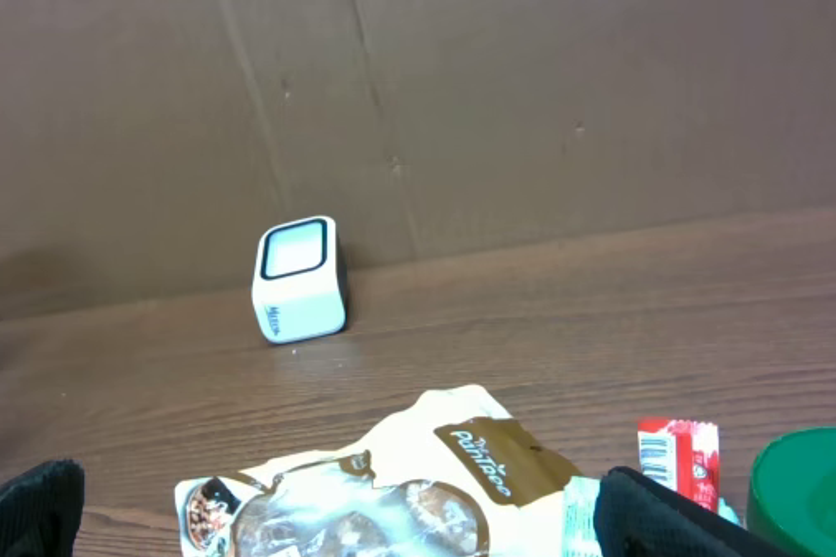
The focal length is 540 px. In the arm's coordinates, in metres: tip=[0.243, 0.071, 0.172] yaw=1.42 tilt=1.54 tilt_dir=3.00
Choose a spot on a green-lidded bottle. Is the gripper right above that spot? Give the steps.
Green-lidded bottle: at (812, 506)
Where the gripper would land: below the picture
Error right in the picture ≈ 0.126 m
Error up in the picture ≈ 0.054 m
Picture right, in the arm's axes = (cos(yaw), sin(yaw)) = (cos(1.42), sin(1.42)) = (0.150, 0.989)
Picture up, in the arm's axes = (-sin(yaw), cos(yaw)) = (-0.989, 0.150)
Move = error right × picture right + error up × picture up = 0.126 × (0.150, 0.989) + 0.054 × (-0.989, 0.150) = (-0.035, 0.133) m
Target = tip + move = (0.243, 0.071) + (-0.035, 0.133) = (0.208, 0.204) m
Length of the move = √((-0.035)² + 0.133²) = 0.138 m
Lined up (within 0.02 m)? 0.138 ≥ 0.02, so no
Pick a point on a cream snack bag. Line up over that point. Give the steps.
Cream snack bag: at (418, 511)
Where the gripper would land: below the picture
Error right in the picture ≈ -0.005 m
Error up in the picture ≈ 0.137 m
Picture right, in the arm's axes = (cos(yaw), sin(yaw)) = (cos(1.42), sin(1.42)) = (0.150, 0.989)
Picture up, in the arm's axes = (-sin(yaw), cos(yaw)) = (-0.989, 0.150)
Move = error right × picture right + error up × picture up = -0.005 × (0.150, 0.989) + 0.137 × (-0.989, 0.150) = (-0.136, 0.016) m
Target = tip + move = (0.243, 0.071) + (-0.136, 0.016) = (0.107, 0.087) m
Length of the move = √((-0.136)² + 0.016²) = 0.137 m
Lined up before moving (within 0.02 m)? 0.137 ≥ 0.02, so no
